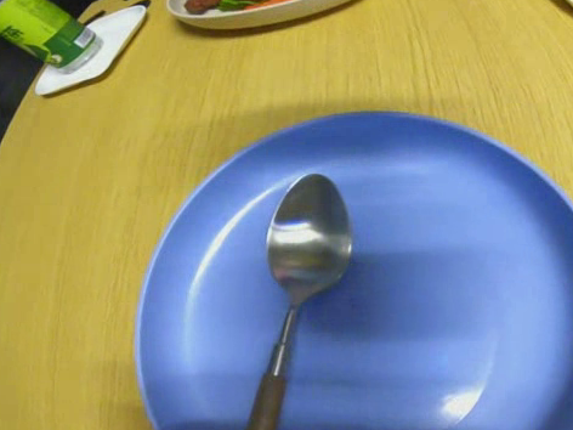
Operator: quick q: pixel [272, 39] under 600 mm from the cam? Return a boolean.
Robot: True
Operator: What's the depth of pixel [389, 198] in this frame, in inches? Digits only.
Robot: 7.2
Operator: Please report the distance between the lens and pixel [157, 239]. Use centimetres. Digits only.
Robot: 22.6
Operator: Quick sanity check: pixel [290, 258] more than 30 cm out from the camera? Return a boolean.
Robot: False
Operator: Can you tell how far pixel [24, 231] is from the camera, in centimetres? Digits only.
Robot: 28.6
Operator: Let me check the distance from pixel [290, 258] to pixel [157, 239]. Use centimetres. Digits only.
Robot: 9.7
